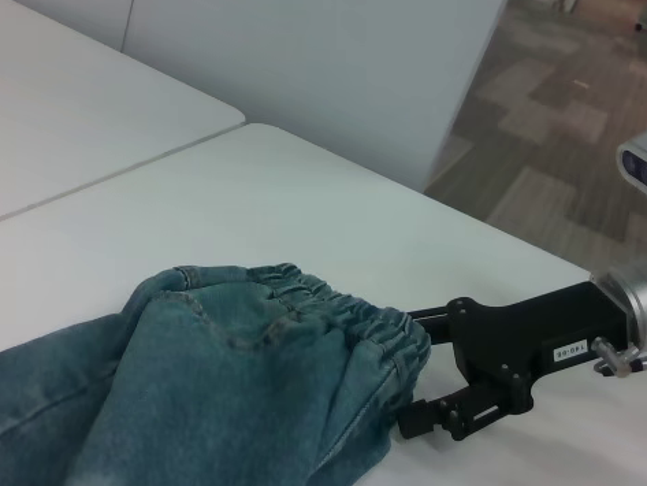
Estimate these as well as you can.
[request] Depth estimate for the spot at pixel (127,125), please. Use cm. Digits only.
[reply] 77.9
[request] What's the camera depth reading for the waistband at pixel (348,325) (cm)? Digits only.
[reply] 51.3
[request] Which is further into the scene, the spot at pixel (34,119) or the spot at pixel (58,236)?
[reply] spot at pixel (34,119)
